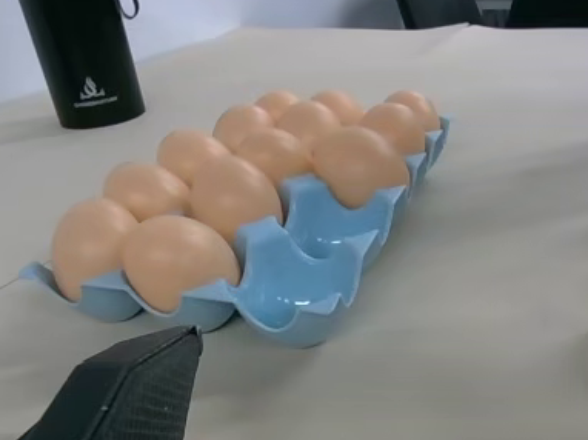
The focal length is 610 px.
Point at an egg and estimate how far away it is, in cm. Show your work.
Pixel: (91, 231)
Endpoints: (68, 297), (106, 201)
Size in the image = sqrt((106 - 68)^2 + (297 - 201)^2) = 103 px
True size: about 4.3 cm
Distance from the camera = focal length * true size / size in the image = 610 * 4.3 / 103 = 25.5 cm
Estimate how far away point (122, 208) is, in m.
0.26
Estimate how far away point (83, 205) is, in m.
0.25
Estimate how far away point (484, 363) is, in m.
0.22
